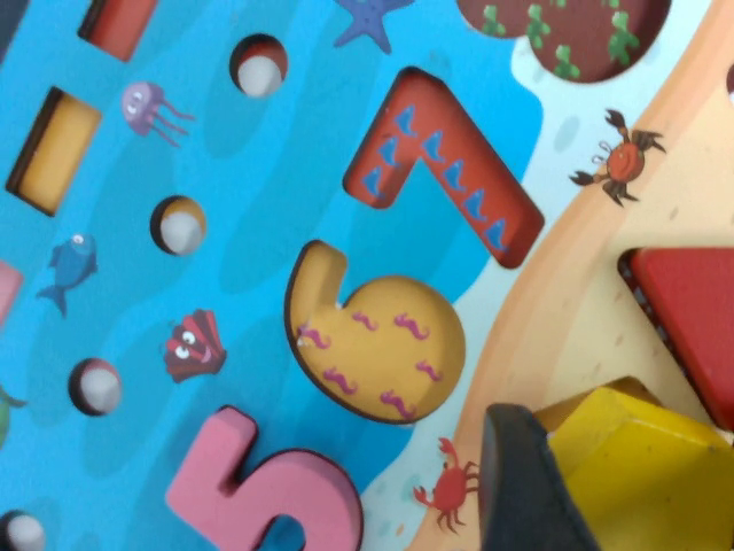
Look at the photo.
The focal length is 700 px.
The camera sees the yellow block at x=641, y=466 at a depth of 10.8 cm.
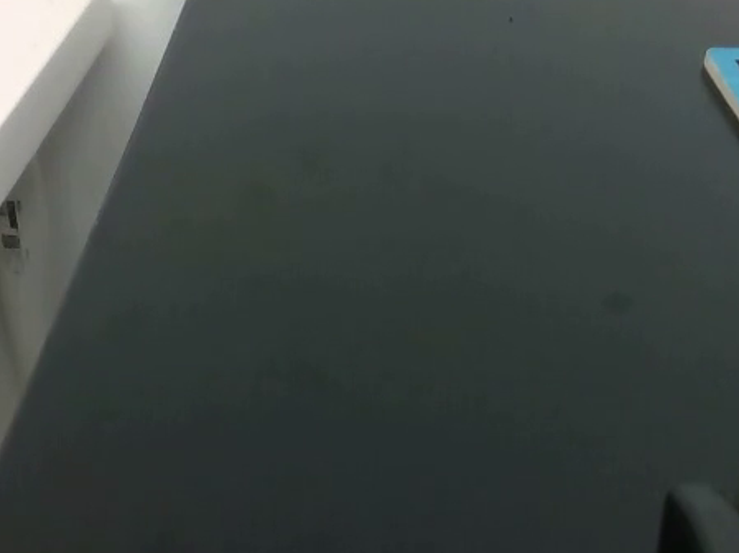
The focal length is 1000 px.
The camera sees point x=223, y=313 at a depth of 35.9 cm.
